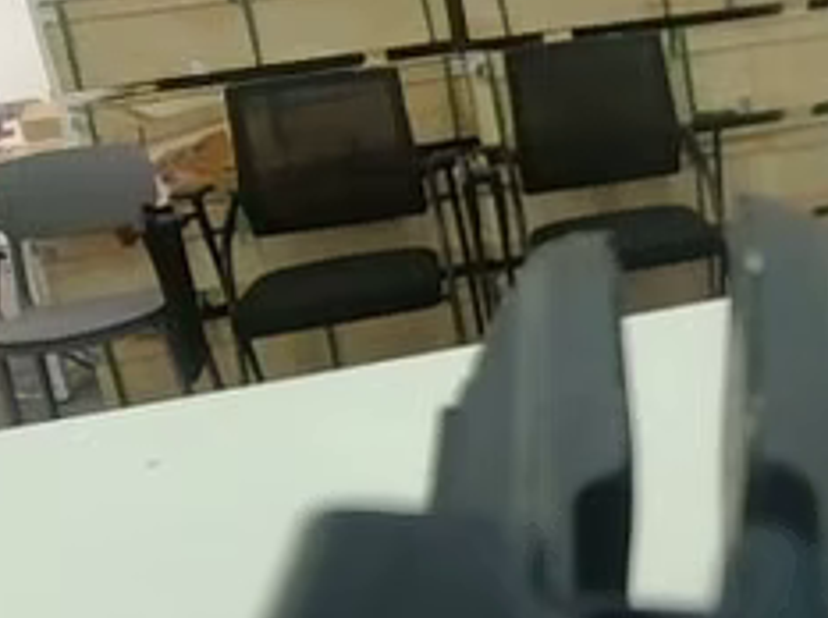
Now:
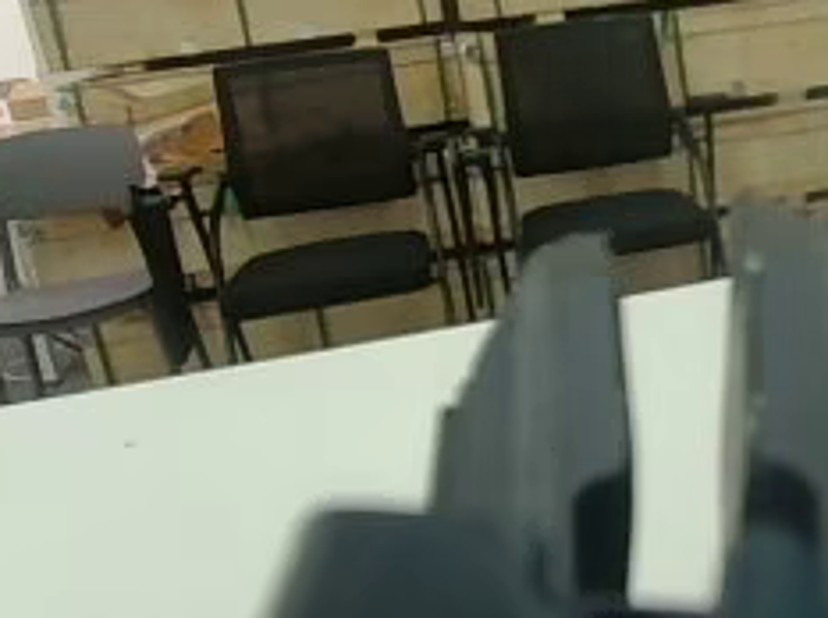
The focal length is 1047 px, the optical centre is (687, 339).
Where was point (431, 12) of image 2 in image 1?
[440, 31]
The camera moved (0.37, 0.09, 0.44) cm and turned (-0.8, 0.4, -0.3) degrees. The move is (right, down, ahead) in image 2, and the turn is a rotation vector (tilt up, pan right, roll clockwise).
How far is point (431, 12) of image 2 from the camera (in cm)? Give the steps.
Match in image 1: (440, 31)
Lens distortion: small
Without the rotation = (440, 31) rotated by (0.8, -0.4, 0.3) degrees = (433, 13)
Disparity in x = 433 − 431 = 2 px, too small to triangulate
Depth ≈ 290.5 cm
